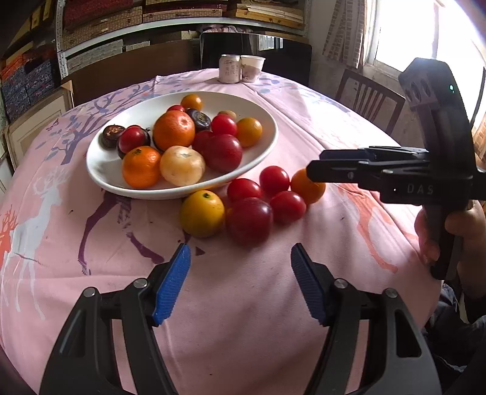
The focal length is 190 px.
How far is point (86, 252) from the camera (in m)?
0.129
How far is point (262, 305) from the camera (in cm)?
11.8
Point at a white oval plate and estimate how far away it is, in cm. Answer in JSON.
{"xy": [267, 146], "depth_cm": 19.8}
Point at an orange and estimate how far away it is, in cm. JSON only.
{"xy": [307, 185], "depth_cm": 16.3}
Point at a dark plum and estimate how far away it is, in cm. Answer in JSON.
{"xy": [249, 220], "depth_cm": 13.2}
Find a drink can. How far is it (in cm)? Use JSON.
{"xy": [230, 68], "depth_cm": 44.0}
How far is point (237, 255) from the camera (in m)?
0.146
